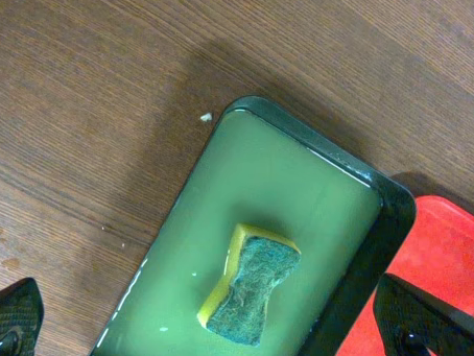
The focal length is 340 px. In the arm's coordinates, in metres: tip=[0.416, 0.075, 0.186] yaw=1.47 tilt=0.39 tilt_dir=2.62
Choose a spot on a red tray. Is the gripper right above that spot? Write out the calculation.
Red tray: at (458, 259)
Going straight down, the gripper lands at: (171, 191)
Gap right in the image ≈ 0.291 m
Gap up in the image ≈ -0.076 m
Image right, in the arm's axes = (cos(yaw), sin(yaw)) = (cos(1.47), sin(1.47)) = (0.101, 0.995)
Image up, in the arm's axes = (-sin(yaw), cos(yaw)) = (-0.995, 0.101)
Move = gap right · image right + gap up · image up = 0.291 · (0.101, 0.995) + (-0.076) · (-0.995, 0.101) = (0.105, 0.282) m
New position = tip + move = (0.416, 0.075) + (0.105, 0.282) = (0.521, 0.357) m
Distance to move = √(0.105² + 0.282²) = 0.301 m
Lined up (within 0.02 m)? 0.301 ≥ 0.02, so no
